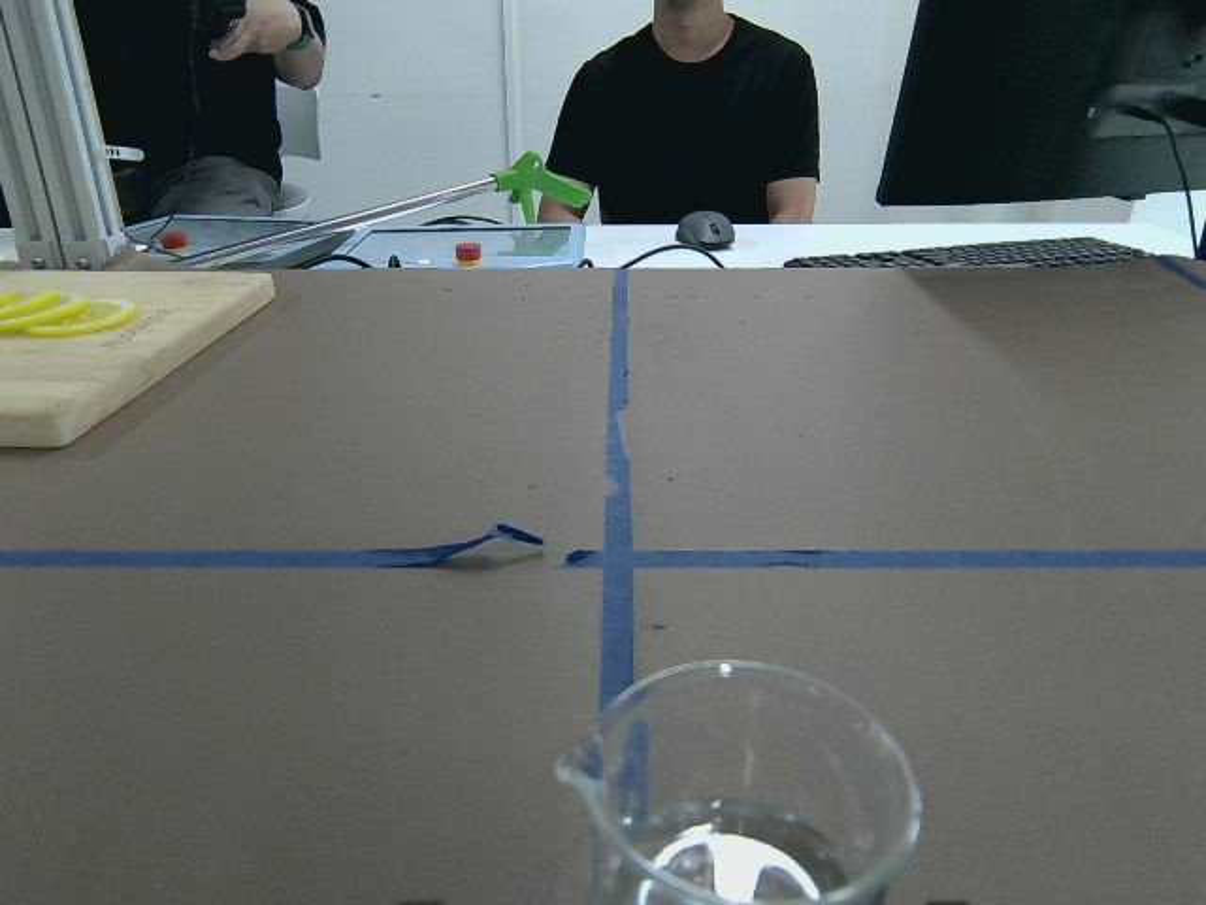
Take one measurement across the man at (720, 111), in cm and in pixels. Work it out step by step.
Physical size ≈ 45.8 cm
Edges: (562, 111), (816, 111)
Size in pixels = 816 − 562 = 254 px
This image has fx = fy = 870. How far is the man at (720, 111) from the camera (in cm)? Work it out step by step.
Distance from the camera = focal length × physical size ÷ size in pixels = 870 × 45.8 ÷ 254 = 156.9 cm
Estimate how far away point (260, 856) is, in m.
0.189
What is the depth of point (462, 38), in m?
2.315
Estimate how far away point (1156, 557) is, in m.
0.297
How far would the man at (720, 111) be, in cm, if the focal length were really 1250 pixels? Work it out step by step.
Distance from the camera = focal length × physical size ÷ size in pixels = 1250 × 45.8 ÷ 254 = 225.4 cm
